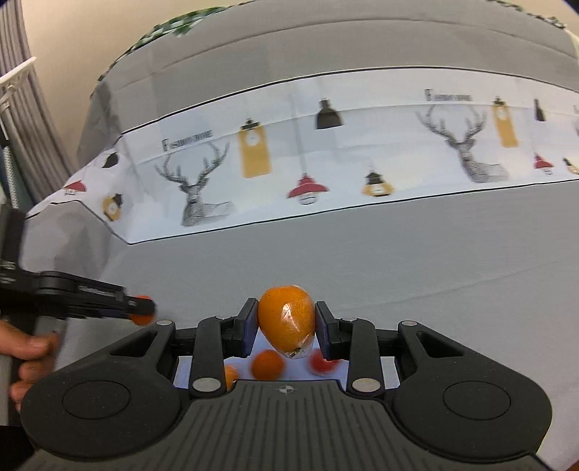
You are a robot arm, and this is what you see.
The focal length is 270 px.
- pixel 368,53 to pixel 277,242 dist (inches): 17.6
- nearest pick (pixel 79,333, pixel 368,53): pixel 79,333
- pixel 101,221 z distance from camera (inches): 18.9
